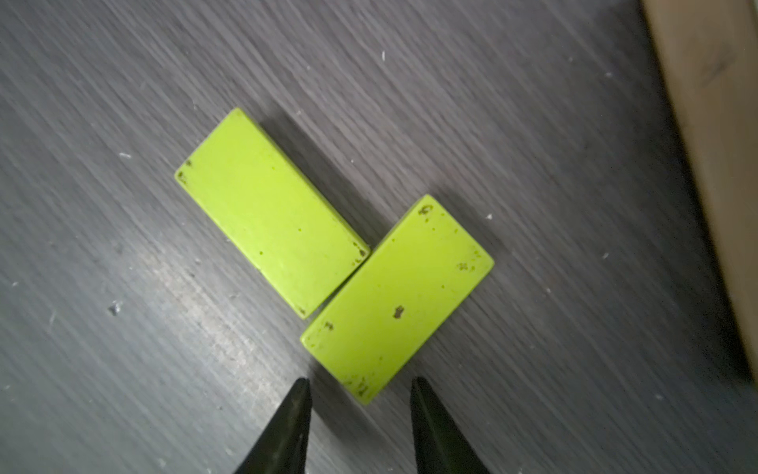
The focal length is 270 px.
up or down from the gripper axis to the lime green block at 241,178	up
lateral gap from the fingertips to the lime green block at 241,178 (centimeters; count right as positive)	-4.0
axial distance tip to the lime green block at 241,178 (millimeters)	18
